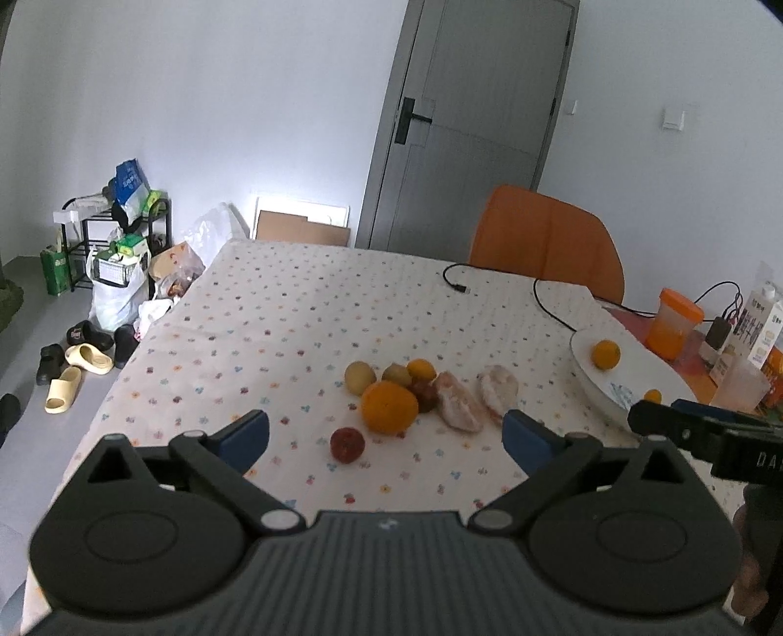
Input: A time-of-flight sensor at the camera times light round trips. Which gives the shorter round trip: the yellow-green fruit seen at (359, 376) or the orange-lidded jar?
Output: The yellow-green fruit
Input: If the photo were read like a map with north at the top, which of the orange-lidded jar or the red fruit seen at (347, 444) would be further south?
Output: The red fruit
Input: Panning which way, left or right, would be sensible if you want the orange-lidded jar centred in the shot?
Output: Right
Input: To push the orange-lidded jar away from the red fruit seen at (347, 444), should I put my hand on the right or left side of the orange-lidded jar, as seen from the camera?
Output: Left
